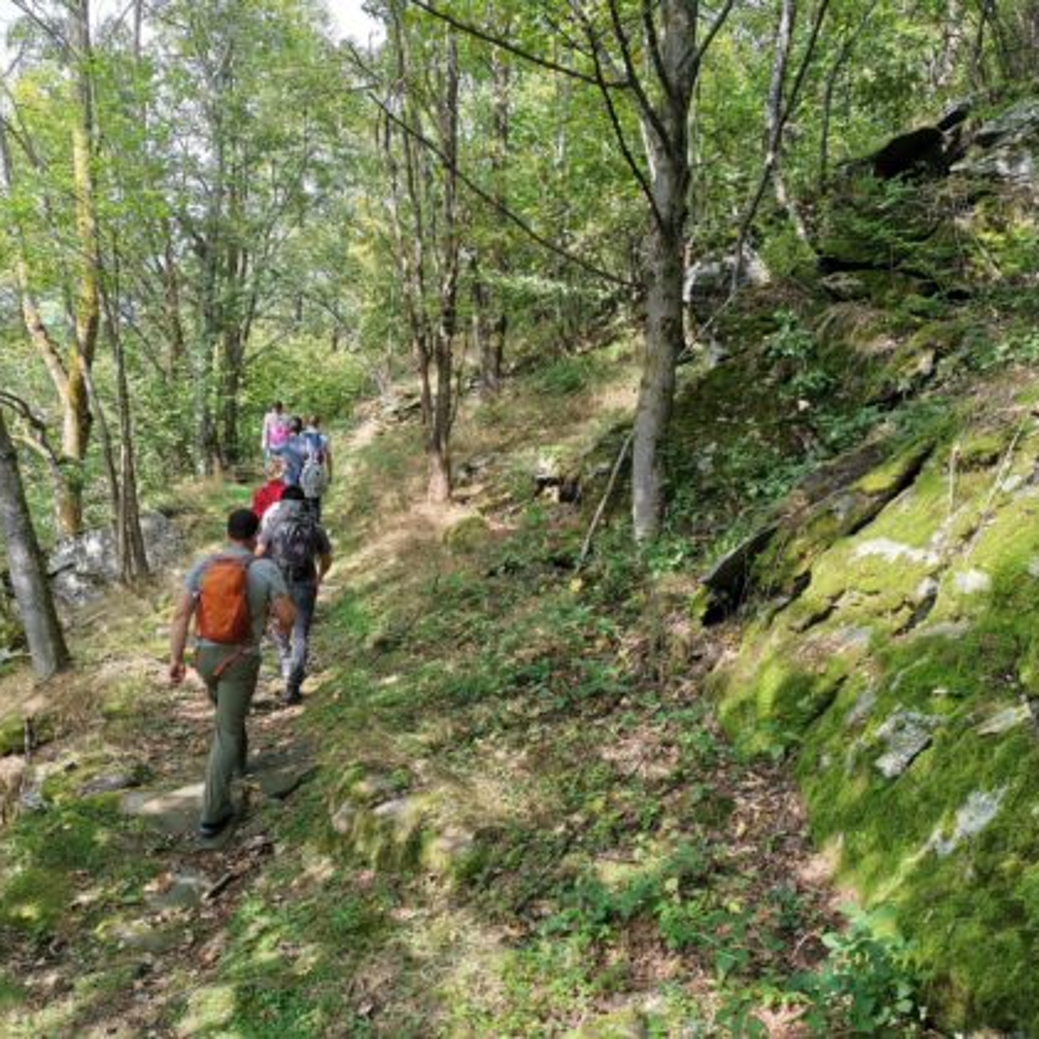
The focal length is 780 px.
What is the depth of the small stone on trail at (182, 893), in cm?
487.9
